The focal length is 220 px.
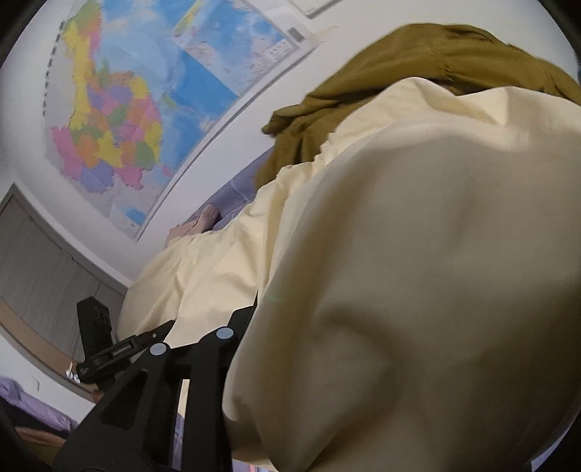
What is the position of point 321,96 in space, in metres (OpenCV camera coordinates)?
(0.034, -0.158, 0.214)

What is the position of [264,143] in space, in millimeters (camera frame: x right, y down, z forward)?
(-50, -176, 394)

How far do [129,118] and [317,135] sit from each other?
17.07 inches

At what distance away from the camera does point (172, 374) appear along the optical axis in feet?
0.20

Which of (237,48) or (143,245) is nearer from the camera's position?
(237,48)

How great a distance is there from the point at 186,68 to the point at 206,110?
3.76 inches

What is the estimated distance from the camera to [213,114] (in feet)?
1.15

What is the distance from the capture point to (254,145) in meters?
0.40

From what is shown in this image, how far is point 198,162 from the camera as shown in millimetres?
442

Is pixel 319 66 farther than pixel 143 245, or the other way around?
pixel 143 245

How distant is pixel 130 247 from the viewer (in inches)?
32.79

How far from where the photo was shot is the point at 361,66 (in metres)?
0.20

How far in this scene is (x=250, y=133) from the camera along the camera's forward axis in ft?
1.24

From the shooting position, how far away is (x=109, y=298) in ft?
3.54

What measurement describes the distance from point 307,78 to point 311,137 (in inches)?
5.86

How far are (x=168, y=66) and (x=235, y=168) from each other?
0.26m

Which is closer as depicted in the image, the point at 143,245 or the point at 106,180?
the point at 106,180

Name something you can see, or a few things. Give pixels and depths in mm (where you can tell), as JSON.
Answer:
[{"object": "grey cabinet", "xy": [40, 261]}, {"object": "map", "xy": [120, 105], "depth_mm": 315}]
